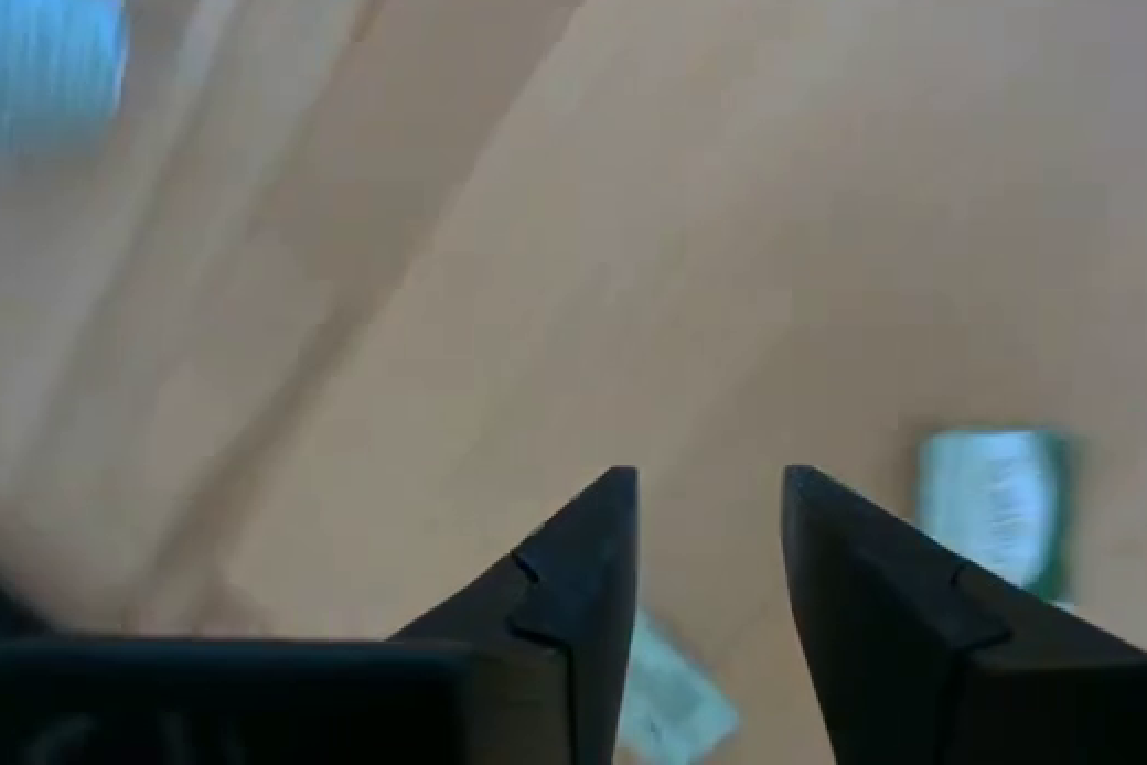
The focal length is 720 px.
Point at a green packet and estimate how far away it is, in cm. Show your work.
Location: (995, 470)
Opposite edges: (918, 516), (1070, 516)
Size in the image = 1070 − 918 = 152 px
Physical size ≈ 4.0 cm
Depth = focal length × physical size ÷ size in the image = 720 × 4.0 ÷ 152 = 18.9 cm
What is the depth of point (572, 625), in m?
0.062
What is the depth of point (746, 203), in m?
0.185
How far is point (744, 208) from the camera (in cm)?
18.5
